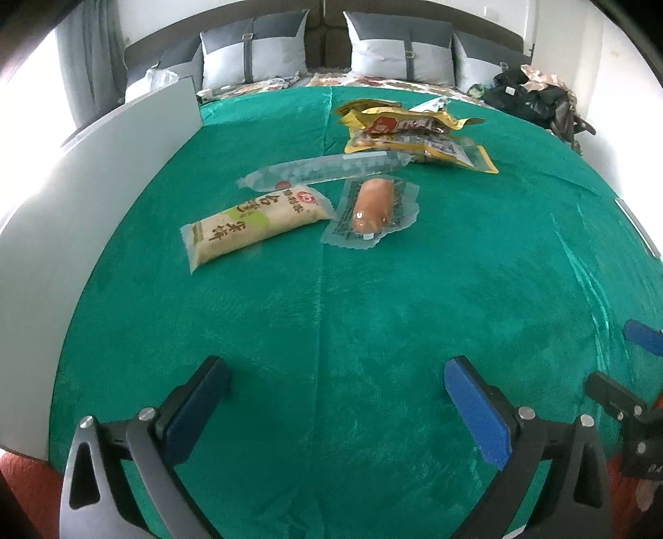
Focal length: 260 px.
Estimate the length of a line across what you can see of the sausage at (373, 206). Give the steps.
Physical size ≈ 2.4 cm
Endpoints: (355, 204), (392, 208)
Size in pixels = √((392 - 355)² + (208 - 204)²) = 37 px
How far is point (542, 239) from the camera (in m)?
0.164
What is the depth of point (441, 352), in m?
0.112
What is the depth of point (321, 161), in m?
0.189
